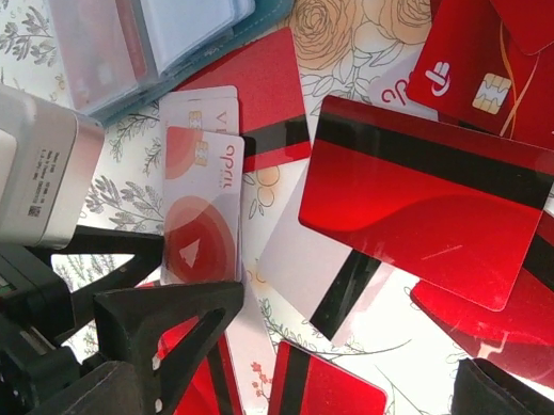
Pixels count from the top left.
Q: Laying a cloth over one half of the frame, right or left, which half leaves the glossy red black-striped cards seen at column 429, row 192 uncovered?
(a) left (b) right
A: a
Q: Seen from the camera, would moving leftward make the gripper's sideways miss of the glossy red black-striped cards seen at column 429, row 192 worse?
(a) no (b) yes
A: b
